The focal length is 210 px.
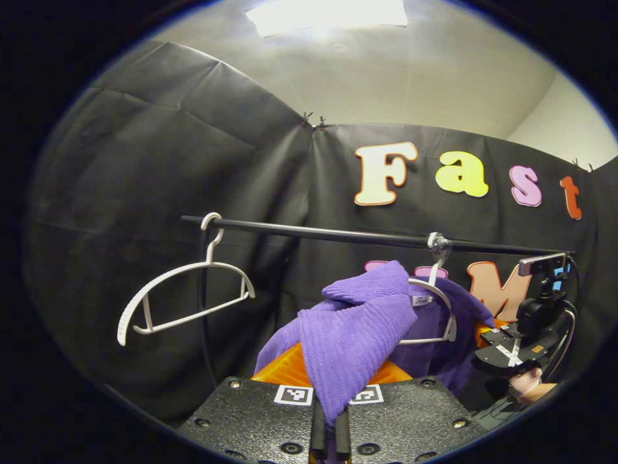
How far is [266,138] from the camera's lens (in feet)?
2.349

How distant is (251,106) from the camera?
0.623 metres

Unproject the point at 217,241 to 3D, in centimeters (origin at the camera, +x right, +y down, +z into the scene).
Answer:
(-15.7, 1.9, 32.9)

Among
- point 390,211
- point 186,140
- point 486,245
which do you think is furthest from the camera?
point 390,211

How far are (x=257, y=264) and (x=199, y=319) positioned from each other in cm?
40.3

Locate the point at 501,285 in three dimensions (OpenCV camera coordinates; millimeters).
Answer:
(668, 214, 463)

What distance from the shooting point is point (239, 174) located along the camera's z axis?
0.622 metres

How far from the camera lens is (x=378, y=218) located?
0.749 m

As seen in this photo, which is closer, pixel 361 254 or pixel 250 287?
pixel 250 287

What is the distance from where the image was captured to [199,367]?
1.475ft

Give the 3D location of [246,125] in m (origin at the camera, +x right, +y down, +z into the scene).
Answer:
(-0.233, -0.429, 0.623)

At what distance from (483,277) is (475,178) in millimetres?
441

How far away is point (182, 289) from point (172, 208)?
0.243 metres

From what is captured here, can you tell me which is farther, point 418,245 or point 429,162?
point 429,162

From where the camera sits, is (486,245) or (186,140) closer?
(486,245)

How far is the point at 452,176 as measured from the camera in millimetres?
646

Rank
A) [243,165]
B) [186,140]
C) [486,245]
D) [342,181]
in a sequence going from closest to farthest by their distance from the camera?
[486,245]
[186,140]
[243,165]
[342,181]

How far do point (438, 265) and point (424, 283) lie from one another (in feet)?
0.136

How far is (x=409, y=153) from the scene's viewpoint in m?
0.738

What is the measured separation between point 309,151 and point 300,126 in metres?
0.157

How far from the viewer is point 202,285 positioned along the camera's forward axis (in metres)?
0.300

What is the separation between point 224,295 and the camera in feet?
1.863
